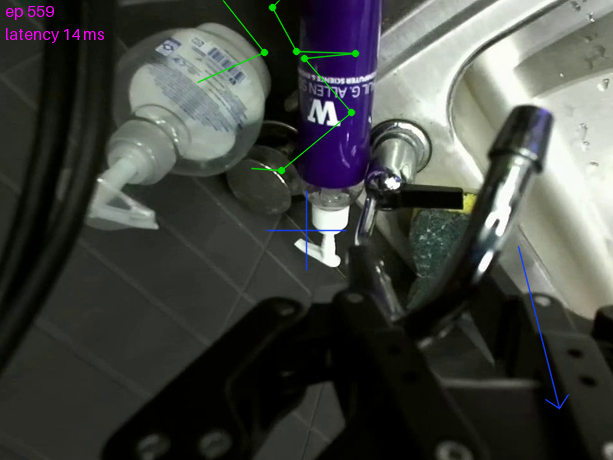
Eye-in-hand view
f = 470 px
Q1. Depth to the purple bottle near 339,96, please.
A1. It's about 0.269 m away.

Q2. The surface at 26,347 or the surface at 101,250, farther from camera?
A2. It would be the surface at 101,250.

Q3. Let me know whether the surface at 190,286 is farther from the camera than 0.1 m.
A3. Yes

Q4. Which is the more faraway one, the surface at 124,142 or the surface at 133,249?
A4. I'd go with the surface at 133,249.

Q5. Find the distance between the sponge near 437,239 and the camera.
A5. The camera is 0.342 m from the sponge near 437,239.

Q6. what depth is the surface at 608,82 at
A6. Somewhere near 0.385 m.

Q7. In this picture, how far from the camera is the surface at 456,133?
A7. About 0.320 m from the camera.

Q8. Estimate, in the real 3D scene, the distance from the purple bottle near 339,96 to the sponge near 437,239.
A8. Around 0.136 m, point to point.

